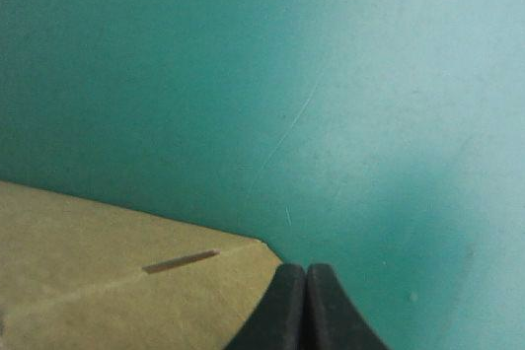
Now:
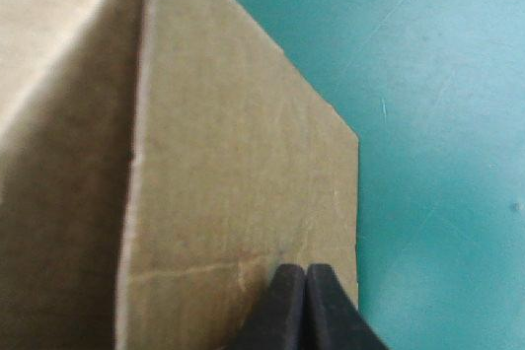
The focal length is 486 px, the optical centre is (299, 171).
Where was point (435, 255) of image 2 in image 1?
hidden
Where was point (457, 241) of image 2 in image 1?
hidden
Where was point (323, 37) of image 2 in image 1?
[228, 159]
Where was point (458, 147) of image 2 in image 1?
[356, 248]
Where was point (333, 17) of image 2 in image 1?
[235, 141]
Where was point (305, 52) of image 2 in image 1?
[214, 173]
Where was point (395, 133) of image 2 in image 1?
[301, 240]
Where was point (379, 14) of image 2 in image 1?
[275, 137]
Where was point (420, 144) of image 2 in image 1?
[324, 248]
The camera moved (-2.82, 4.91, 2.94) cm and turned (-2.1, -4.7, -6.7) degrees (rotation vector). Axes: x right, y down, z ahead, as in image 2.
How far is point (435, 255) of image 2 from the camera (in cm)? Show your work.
Match in image 1: hidden, so can't triangulate
Estimated depth: about 24.0 cm
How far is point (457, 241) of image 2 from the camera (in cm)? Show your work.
Match in image 1: hidden, so can't triangulate
Estimated depth: about 23.7 cm
